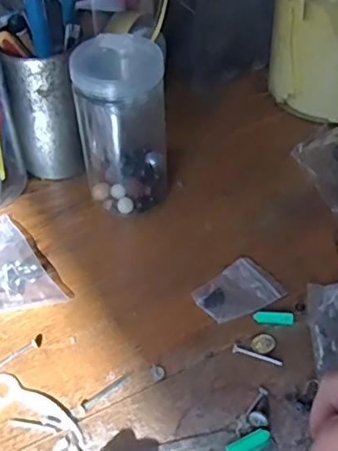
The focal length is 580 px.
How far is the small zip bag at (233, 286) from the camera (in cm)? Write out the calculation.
Endpoints: (209, 316), (268, 273)
Physical size: about 5.0 cm
Apparent size = sqrt((268 - 209)^2 + (316 - 273)^2) = 73 px
Distance = focal length * physical size / apparent size = 580 * 5.0 / 73 = 39.7 cm
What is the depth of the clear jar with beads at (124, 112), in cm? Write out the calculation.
Endpoints: (115, 34), (121, 214)
Physical size: about 13.5 cm
Apparent size = sqrt((121 - 115)^2 + (214 - 34)^2) = 180 px
Distance = focal length * physical size / apparent size = 580 * 13.5 / 180 = 43.5 cm
